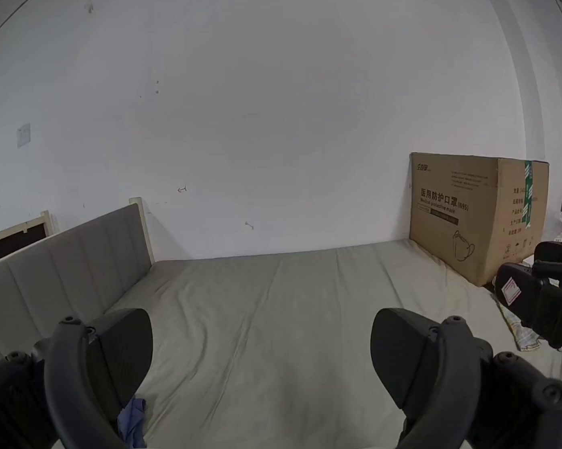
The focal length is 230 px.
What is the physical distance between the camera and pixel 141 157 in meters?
1.036

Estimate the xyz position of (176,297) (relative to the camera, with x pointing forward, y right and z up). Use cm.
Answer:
(82.6, -40.9, -30.0)

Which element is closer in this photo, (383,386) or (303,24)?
(383,386)

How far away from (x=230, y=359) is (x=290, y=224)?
0.762 m

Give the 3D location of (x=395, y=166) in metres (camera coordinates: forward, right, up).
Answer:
(1.121, 0.624, 0.302)

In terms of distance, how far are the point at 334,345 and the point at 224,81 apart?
1.182 metres

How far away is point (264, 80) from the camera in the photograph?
965mm

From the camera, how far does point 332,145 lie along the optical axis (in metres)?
1.075

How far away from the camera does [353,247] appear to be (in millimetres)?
1207

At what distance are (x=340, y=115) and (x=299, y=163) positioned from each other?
1.071 ft

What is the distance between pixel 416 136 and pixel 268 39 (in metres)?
0.937

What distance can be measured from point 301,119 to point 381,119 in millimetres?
431

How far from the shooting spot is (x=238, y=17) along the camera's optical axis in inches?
33.32

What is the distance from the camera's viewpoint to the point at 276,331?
0.640 m

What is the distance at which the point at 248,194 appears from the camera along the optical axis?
44.35 inches

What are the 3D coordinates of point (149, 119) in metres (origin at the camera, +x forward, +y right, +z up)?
(0.982, -0.681, 0.548)

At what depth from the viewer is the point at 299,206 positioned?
1.158m

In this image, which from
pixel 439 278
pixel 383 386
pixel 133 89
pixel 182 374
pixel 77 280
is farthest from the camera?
pixel 133 89

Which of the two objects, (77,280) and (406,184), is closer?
(77,280)

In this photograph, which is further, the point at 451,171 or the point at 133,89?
the point at 133,89

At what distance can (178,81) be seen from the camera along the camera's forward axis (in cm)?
93.7

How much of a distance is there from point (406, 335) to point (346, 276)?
2.932ft

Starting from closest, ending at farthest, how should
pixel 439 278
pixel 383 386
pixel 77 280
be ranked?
pixel 383 386 < pixel 77 280 < pixel 439 278
